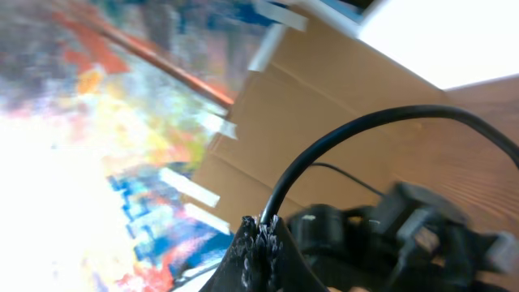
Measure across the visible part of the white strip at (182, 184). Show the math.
Actual size ~ 23.5 cm
Endpoints: (161, 172), (216, 203)
Size in pixels = sqrt((216 - 161)**2 + (203 - 172)**2) = 63 px
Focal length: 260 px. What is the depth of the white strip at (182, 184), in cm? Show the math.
Distance from the camera = focal length * actual size / size in pixels = 260 * 23.5 / 63 = 97.0 cm
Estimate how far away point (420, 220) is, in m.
0.241
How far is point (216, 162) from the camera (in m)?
0.966
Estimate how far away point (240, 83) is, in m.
0.945
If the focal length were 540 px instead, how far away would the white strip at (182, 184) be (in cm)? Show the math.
Distance from the camera = focal length * actual size / size in pixels = 540 * 23.5 / 63 = 201.4 cm
